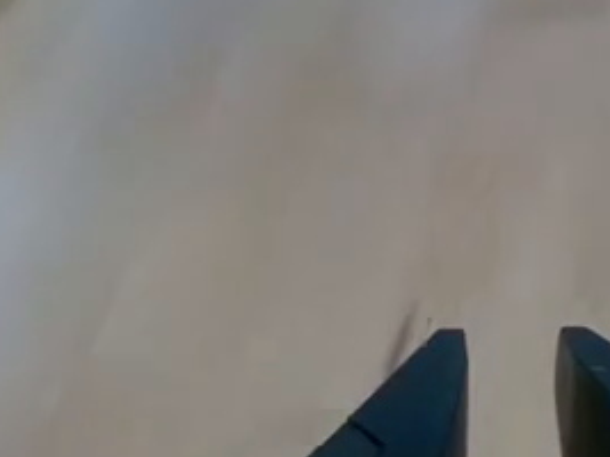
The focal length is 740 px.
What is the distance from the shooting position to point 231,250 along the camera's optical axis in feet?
0.769

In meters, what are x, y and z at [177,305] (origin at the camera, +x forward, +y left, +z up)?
(0.229, 0.037, -0.023)

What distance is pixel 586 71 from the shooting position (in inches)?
8.69

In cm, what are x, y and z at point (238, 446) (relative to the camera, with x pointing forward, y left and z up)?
(19.3, 1.6, -5.6)

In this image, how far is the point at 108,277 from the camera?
9.77 inches

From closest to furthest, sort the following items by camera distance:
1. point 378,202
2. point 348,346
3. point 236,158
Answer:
point 348,346 < point 378,202 < point 236,158

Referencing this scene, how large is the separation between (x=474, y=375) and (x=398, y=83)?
112 mm

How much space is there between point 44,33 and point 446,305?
24.6 centimetres

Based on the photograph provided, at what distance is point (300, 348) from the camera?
20.3 cm

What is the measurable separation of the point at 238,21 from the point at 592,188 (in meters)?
0.167

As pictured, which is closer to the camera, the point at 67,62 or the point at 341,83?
the point at 341,83

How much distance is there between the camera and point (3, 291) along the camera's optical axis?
26.3 centimetres

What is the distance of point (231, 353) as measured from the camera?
0.693ft

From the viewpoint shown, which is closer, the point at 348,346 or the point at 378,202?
the point at 348,346

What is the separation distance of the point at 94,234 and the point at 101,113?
0.202 feet

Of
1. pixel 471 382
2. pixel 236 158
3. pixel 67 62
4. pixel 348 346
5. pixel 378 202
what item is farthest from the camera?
pixel 67 62

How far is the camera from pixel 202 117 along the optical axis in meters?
0.278

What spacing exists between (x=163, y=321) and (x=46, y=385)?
0.039 metres

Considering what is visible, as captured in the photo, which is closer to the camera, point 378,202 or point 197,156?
point 378,202

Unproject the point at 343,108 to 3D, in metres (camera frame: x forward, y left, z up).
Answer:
(0.252, -0.014, 0.040)

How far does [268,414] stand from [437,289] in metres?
0.055

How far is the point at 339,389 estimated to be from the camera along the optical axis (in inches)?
7.53

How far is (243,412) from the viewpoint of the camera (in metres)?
0.199
